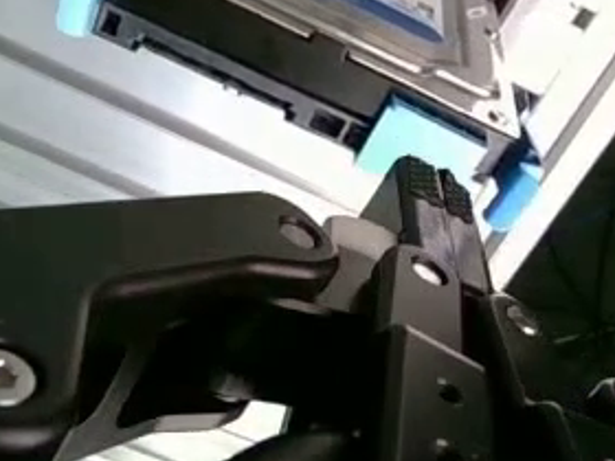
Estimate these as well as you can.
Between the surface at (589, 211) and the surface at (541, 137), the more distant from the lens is the surface at (589, 211).
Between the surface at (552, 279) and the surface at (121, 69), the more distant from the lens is the surface at (552, 279).
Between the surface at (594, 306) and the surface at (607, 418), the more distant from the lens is the surface at (594, 306).
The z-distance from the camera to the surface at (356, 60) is twenty centimetres.
